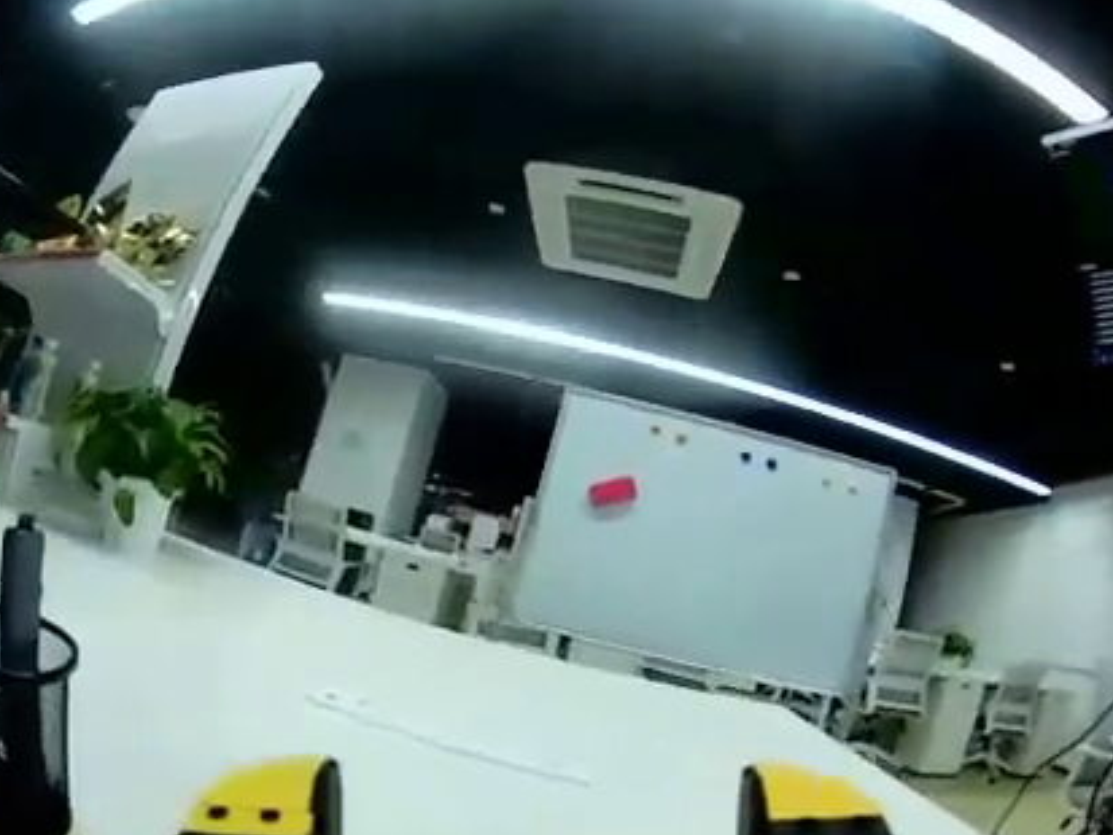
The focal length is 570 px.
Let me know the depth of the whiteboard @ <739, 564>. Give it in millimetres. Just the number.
1299
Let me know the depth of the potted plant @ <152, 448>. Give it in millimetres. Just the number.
802
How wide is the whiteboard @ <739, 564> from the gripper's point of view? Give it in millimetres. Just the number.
572
